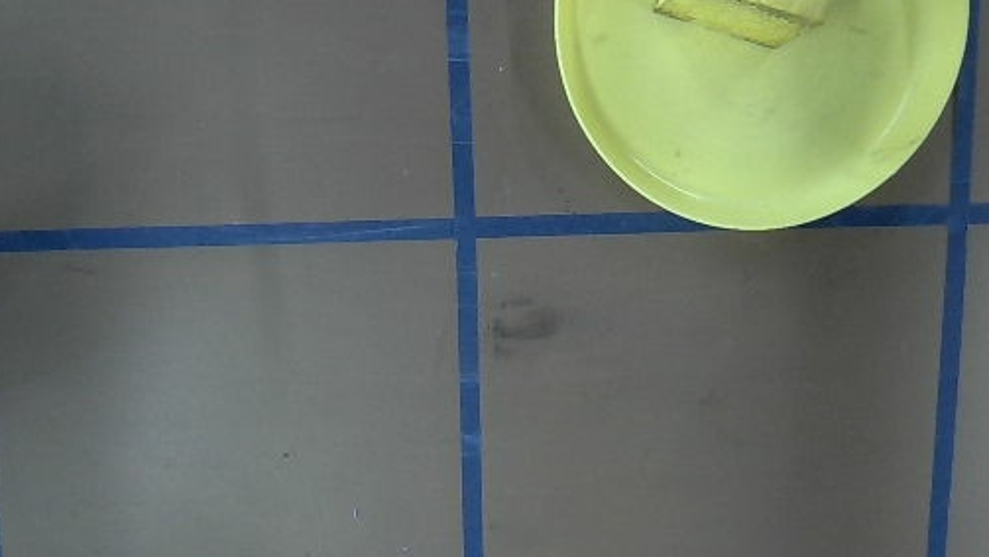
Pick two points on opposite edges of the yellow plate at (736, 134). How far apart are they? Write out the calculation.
Physical span: about 18.0 cm
Edges: (561, 64), (958, 64)
Apparent span = 958 - 561 = 397 px
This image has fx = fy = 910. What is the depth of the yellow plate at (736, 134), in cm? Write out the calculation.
Distance = focal length * physical span / apparent span = 910 * 18.0 / 397 = 41.3 cm
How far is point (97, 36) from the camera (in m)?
0.416
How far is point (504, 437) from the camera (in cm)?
45.4
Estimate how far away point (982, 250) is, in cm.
44.2
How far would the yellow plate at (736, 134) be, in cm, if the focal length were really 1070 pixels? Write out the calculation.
Distance = focal length * physical span / apparent span = 1070 * 18.0 / 397 = 48.5 cm
